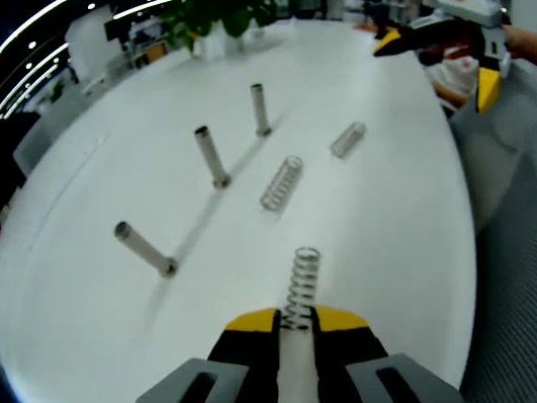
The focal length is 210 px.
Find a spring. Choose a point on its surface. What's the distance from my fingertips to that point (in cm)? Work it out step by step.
Where the fingertips would meet: pixel (297, 309), depth ≈ 11.6 cm
Spring: pixel (297, 314), depth ≈ 11.8 cm
Ahead = object depth − fingertip depth = 11.8 − 11.6 = 0.2 cm
Right of the fingertips ≈ 0.1 cm
Down from the fingertips ≈ 0.5 cm
Distance = √(ahead² + right² + down²) = √(0.2² + 0.1² + 0.5²) = 0.5 cm
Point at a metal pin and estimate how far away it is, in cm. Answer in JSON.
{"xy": [126, 234], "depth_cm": 9.2}
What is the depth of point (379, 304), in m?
0.118
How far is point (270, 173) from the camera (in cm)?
18.8
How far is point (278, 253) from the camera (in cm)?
14.4
